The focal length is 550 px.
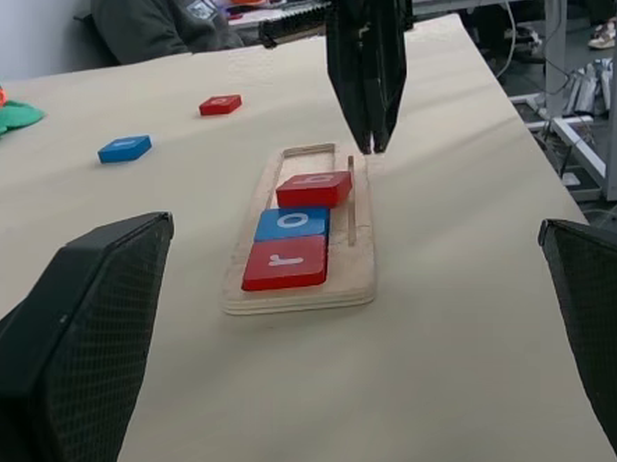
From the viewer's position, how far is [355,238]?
8.87 inches

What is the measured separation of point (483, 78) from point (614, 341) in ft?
1.231

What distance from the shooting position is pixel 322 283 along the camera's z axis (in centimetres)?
20.0

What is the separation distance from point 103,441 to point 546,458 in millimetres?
79

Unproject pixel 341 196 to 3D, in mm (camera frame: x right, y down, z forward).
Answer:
(14, -15, 238)

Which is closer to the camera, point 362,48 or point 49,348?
point 49,348

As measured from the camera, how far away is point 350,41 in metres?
0.230

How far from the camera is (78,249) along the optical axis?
7.6 centimetres

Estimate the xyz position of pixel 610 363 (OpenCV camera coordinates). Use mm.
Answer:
(43, 19, 79)

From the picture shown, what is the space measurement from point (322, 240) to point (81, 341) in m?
0.158

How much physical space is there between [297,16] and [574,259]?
202mm

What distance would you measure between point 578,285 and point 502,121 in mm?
251

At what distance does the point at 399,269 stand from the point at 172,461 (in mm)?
120

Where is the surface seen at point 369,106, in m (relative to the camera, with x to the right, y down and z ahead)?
(0.026, -0.054, 0.236)

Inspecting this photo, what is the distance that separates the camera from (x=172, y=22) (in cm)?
97.1

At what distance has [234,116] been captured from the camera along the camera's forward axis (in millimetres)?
449

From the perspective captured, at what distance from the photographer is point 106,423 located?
71mm

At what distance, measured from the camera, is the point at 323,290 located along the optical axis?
0.642 ft

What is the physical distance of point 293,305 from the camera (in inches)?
7.70
